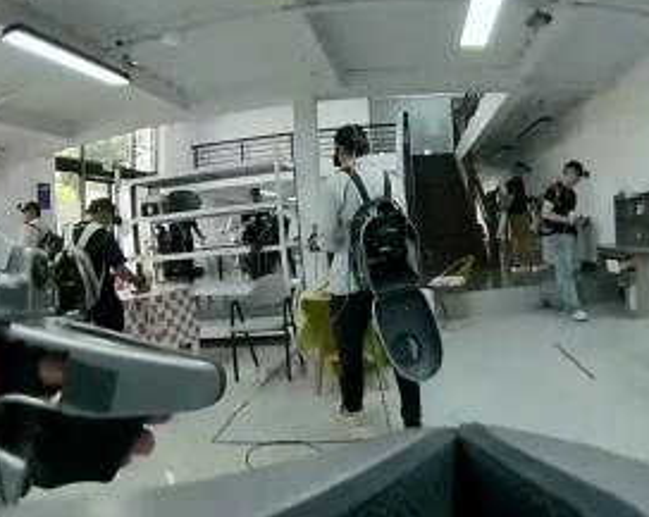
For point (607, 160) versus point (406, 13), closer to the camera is point (406, 13).
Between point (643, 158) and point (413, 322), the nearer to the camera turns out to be point (413, 322).
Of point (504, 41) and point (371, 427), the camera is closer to point (371, 427).
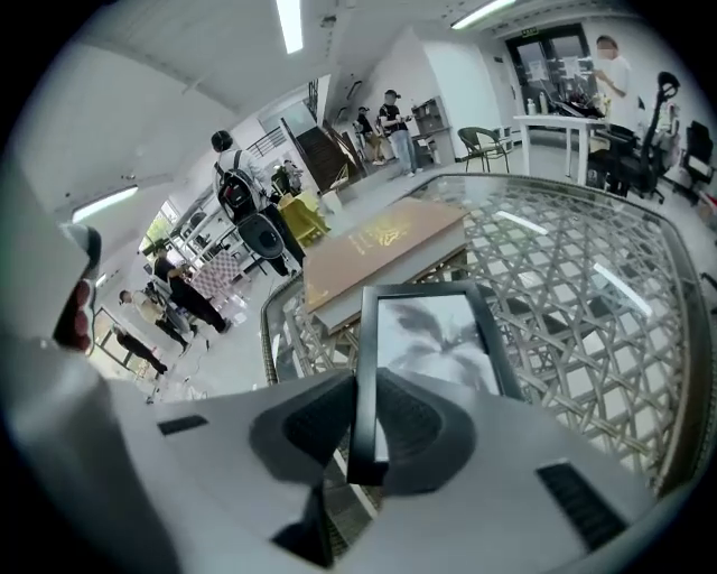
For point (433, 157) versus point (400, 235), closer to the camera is point (400, 235).
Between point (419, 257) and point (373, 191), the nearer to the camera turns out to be point (419, 257).
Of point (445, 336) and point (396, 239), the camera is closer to point (445, 336).
